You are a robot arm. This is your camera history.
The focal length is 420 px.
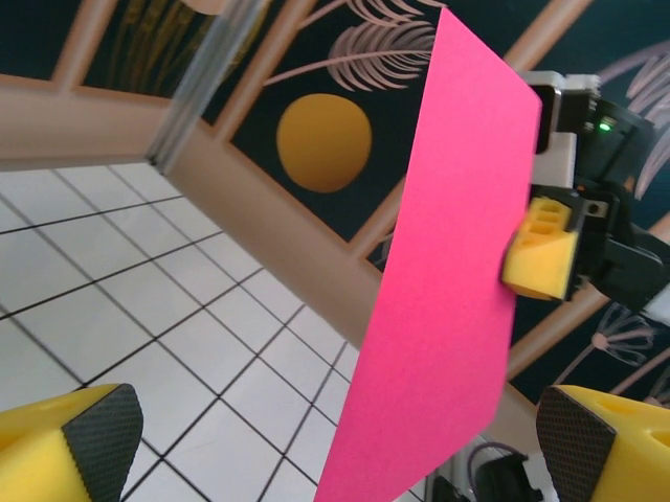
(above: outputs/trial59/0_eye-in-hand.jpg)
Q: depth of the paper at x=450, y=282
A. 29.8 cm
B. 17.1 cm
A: B
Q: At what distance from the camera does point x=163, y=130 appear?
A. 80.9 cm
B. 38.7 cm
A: A
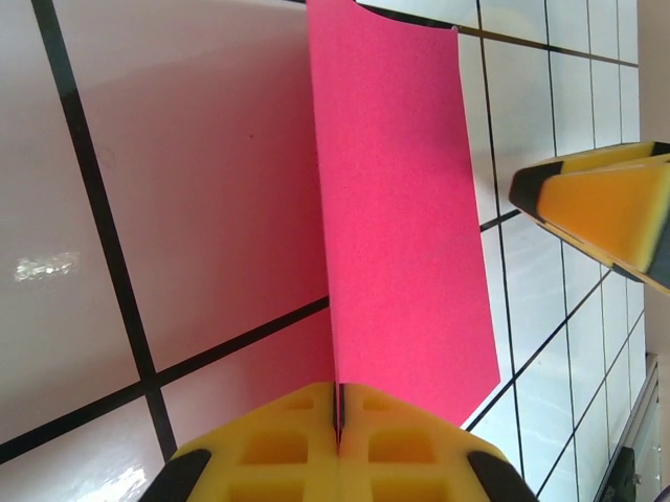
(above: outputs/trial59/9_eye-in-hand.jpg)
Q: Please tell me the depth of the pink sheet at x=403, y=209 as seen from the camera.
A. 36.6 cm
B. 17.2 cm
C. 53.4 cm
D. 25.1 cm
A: B
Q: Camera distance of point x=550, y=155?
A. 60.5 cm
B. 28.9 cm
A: B
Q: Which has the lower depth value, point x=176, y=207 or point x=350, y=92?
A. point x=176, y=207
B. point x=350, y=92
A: A
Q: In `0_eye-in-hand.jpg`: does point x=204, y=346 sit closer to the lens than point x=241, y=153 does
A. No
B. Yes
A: B
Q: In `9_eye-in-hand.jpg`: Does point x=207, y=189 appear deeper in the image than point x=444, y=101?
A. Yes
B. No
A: B
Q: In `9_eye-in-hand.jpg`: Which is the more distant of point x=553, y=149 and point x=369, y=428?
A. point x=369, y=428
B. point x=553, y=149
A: B
